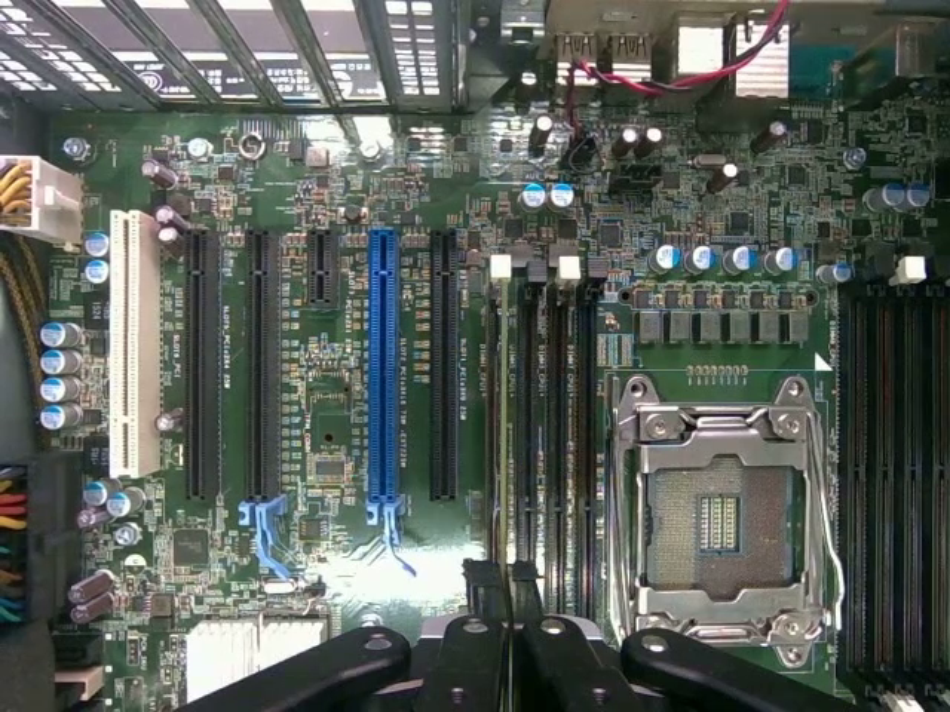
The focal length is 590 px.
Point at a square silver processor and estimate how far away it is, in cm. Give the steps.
Position in the image: (720, 542)
Edge pixels: (725, 642), (727, 403)
Apparent size = √((727 − 725)² + (642 − 403)²) = 239 px
True size ≈ 8.3 cm
Depth = focal length × true size ÷ apparent size = 590 × 8.3 ÷ 239 = 20.5 cm
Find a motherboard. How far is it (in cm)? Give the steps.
Position in the image: (426, 347)
Edge pixels: (59, 413), (842, 397)
Apparent size = √((842 − 59)² + (413 − 397)²) = 783 px
True size ≈ 26.8 cm
Depth = focal length × true size ÷ apparent size = 590 × 26.8 ÷ 783 = 20.2 cm
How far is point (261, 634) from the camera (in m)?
0.193
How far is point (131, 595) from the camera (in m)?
0.198
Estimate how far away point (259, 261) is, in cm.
19.9
